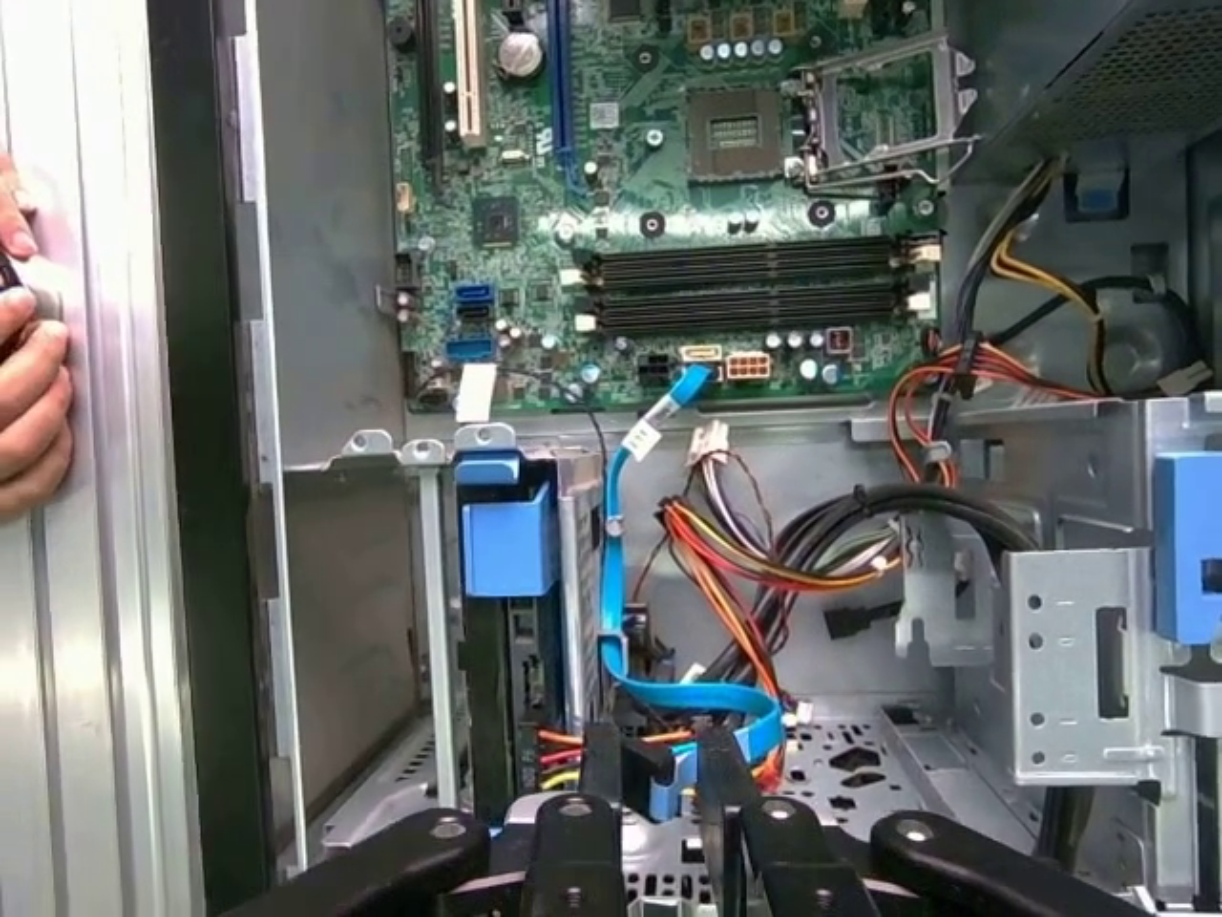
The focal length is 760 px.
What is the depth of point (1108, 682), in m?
0.191
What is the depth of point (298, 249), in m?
0.270
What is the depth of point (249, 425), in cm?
20.5
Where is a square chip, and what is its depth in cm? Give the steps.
Position in the image: (732, 123)
Edge pixels: (735, 90), (735, 180)
Size in the image = 180 − 90 = 90 px
True size ≈ 4.0 cm
Depth = focal length × true size / size in the image = 760 × 4.0 / 90 = 33.8 cm
